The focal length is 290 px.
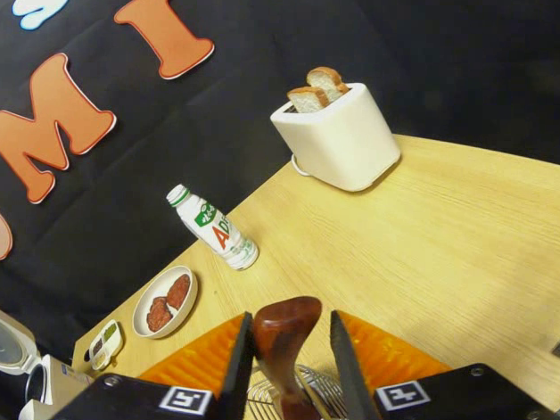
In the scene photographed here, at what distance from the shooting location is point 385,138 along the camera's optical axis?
1.299ft

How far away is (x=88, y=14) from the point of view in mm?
450

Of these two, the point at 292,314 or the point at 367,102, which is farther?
the point at 367,102

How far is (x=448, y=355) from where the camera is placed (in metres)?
0.192

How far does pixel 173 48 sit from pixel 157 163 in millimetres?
345

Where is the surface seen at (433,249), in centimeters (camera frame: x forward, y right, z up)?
(29.0, 17.3, -5.3)

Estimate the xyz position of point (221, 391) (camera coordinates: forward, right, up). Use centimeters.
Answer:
(7.8, -2.0, -7.0)

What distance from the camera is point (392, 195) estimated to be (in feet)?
1.307

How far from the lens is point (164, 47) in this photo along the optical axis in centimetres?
57.6

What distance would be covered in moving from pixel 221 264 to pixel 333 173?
11.81 inches

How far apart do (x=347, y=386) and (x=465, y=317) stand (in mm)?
195

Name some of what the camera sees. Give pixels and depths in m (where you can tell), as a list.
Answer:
- wooden table (471,236): 0.266 m
- wire chopstick holder (296,411)
- wooden spoon (287,348): 0.122 m

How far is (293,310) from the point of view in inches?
4.77

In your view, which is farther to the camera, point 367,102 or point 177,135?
point 177,135

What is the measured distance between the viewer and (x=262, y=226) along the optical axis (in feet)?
1.864

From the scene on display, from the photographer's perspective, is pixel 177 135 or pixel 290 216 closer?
pixel 290 216

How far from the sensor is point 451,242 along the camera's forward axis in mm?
280
